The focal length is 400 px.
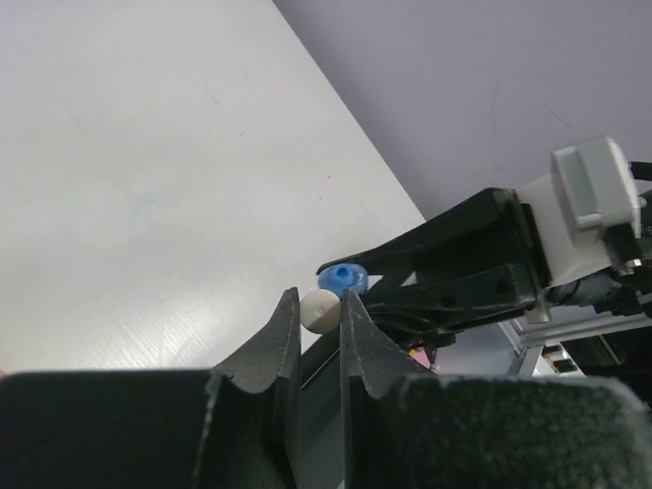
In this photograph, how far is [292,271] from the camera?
631 mm

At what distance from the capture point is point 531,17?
626 mm

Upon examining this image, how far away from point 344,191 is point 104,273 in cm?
43.4

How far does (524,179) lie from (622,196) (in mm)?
626

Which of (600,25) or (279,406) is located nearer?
(279,406)

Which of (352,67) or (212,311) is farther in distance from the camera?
(352,67)

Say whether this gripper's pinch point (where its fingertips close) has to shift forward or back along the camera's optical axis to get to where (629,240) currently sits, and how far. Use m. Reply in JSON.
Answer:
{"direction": "forward", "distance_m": 0.023}

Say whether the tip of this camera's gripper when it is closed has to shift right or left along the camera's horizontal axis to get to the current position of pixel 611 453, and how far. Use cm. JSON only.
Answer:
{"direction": "right", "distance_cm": 2.3}

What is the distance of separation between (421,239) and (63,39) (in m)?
0.60

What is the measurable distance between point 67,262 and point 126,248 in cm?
6.7

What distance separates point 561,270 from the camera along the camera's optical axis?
0.695 feet

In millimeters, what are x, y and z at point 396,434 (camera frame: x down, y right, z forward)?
(20, 8, 44)

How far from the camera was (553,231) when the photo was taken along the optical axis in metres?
0.21

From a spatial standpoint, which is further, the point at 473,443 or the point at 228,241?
the point at 228,241

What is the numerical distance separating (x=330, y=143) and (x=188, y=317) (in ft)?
1.45

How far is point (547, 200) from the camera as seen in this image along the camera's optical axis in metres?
0.22

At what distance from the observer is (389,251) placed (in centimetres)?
26.0

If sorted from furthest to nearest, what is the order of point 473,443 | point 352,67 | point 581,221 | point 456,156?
point 352,67 > point 456,156 > point 581,221 > point 473,443

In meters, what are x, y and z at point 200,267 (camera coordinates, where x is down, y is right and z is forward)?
(0.023, -0.176, 0.549)

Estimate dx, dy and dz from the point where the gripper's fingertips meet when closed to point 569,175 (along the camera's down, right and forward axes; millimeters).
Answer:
(-52, 113, 33)

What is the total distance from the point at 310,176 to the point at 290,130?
96mm

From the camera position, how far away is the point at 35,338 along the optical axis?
0.42 m

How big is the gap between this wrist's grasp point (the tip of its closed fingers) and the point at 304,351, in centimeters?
46.3

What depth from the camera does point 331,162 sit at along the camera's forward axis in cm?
76.5

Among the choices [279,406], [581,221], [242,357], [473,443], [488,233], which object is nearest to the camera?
[473,443]

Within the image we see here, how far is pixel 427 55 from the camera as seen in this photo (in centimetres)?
75.0

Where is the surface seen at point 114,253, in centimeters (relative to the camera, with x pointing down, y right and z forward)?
(0.3, -26.5, 49.4)
